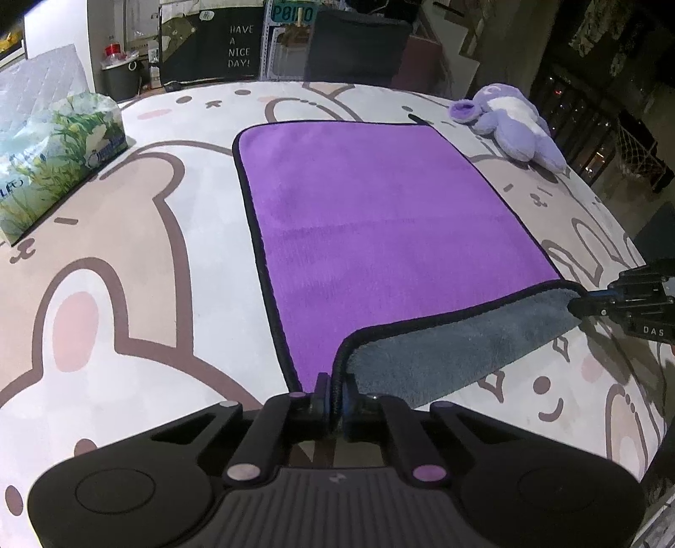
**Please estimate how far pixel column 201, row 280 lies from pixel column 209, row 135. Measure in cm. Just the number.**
21.0

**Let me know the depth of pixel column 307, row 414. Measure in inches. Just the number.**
4.0

